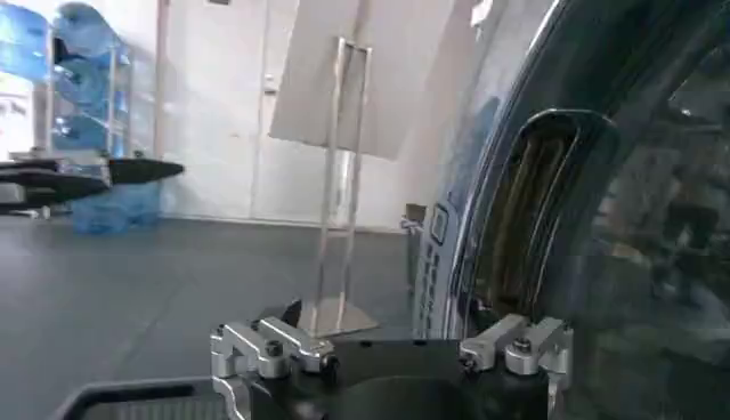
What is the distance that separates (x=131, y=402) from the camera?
0.570 m

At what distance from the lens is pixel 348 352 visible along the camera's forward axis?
146mm

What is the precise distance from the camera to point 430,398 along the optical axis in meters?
0.118

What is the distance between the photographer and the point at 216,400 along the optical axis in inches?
22.97
